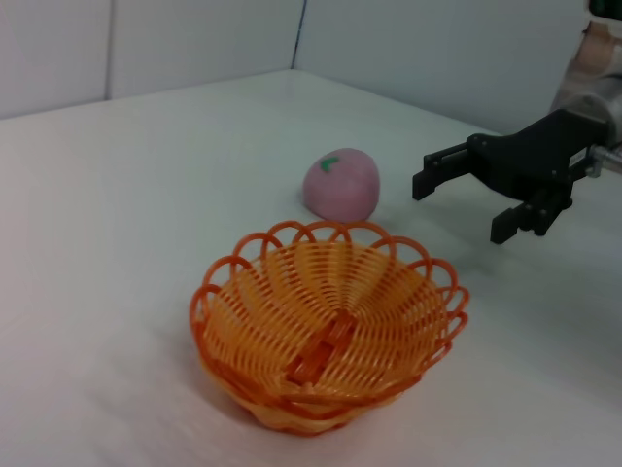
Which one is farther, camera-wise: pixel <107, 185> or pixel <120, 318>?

pixel <107, 185>

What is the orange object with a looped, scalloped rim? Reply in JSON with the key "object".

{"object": "basket"}

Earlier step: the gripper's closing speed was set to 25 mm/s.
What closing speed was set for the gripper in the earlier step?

The gripper's closing speed was set to 25 mm/s.

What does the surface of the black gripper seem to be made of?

It seems to be made of hard black plastic or metal.

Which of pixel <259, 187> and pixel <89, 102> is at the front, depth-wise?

pixel <259, 187>

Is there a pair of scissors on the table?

No, there are no scissors on the table.

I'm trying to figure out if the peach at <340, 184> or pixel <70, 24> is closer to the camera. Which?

peach at <340, 184>

